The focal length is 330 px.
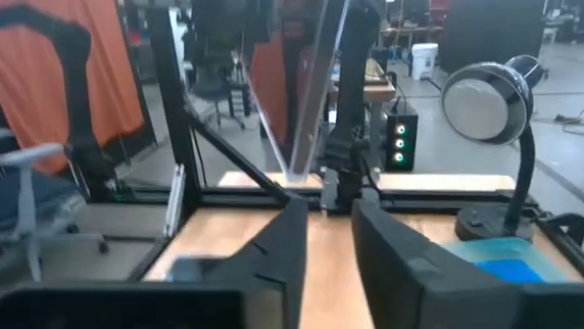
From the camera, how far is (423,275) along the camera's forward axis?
61 millimetres

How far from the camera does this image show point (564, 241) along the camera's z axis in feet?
1.831

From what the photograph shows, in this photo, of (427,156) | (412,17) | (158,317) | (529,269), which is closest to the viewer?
(158,317)

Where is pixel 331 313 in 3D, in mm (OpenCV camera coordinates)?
(57, 216, 478)

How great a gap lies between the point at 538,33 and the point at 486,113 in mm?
4753

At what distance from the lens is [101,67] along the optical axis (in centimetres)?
284.0

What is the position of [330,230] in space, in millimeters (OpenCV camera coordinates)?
(78, 133, 666)

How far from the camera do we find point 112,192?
829 mm

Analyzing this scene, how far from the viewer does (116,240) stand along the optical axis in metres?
2.131

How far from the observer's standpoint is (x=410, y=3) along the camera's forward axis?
14.603 feet

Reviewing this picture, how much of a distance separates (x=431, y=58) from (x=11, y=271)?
4.917 meters

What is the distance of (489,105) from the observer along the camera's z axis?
0.451m

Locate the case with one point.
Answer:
[312, 82]

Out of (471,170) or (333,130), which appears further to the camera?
(471,170)

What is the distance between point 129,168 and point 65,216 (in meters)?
1.529

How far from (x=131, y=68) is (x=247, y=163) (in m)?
3.048

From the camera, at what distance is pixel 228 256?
0.612 m

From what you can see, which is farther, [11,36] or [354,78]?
[11,36]
